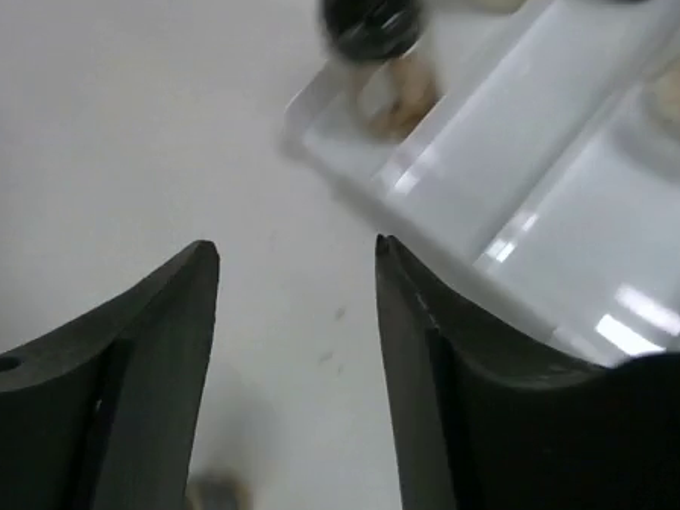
Prompt: Is the black-capped jar near 372,15 on the left or right of the gripper as seen in the photo?
Response: Right

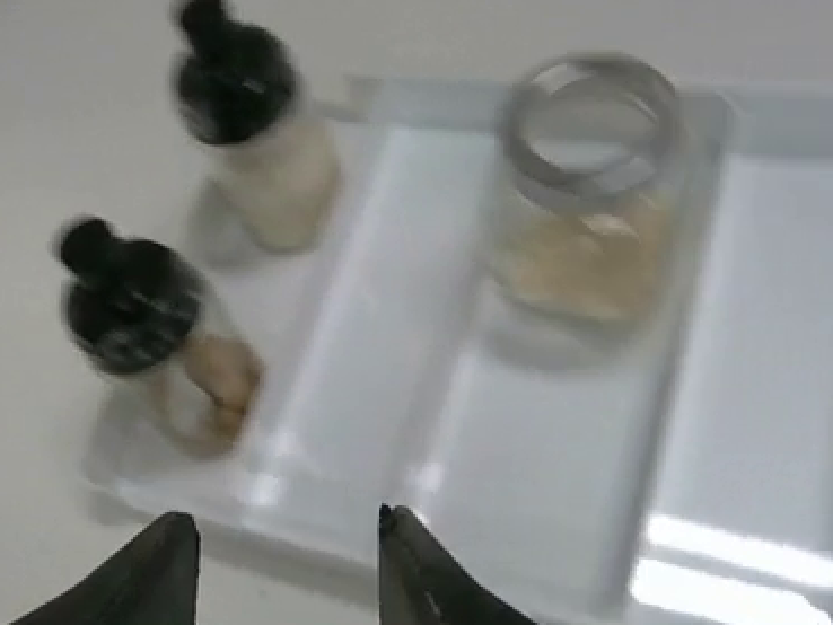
Prompt: Is the dark black-capped bottle near 240,95 on the left or right of the gripper as seen in the photo?
Response: Left

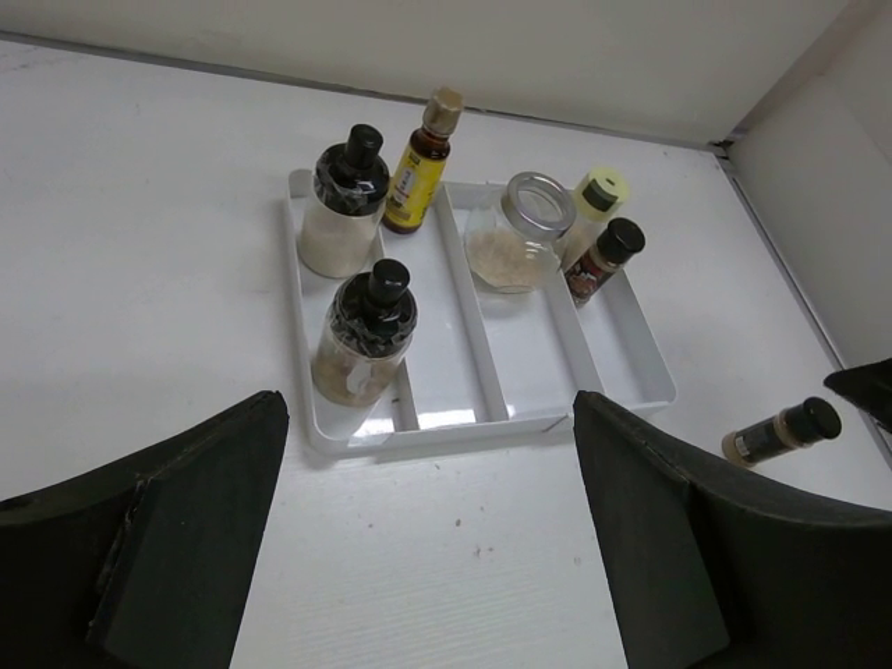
Prompt: Is the white tray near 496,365 on the left or right of the gripper as seen in the photo?
Response: Right

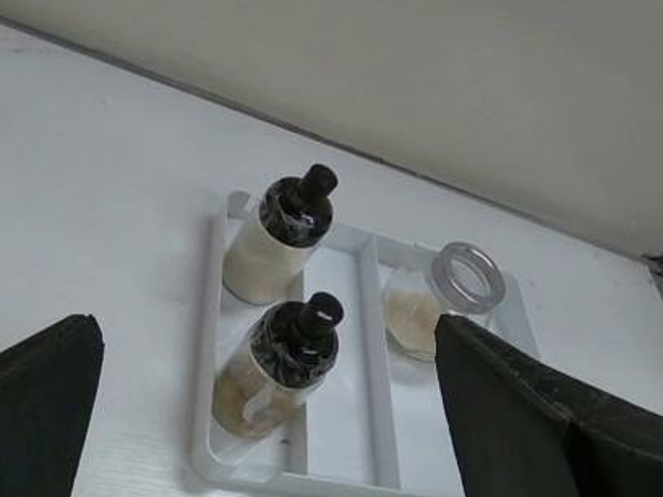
Prompt: Is the white divided tray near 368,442 on the left or right of the gripper as seen in the photo?
Response: Right

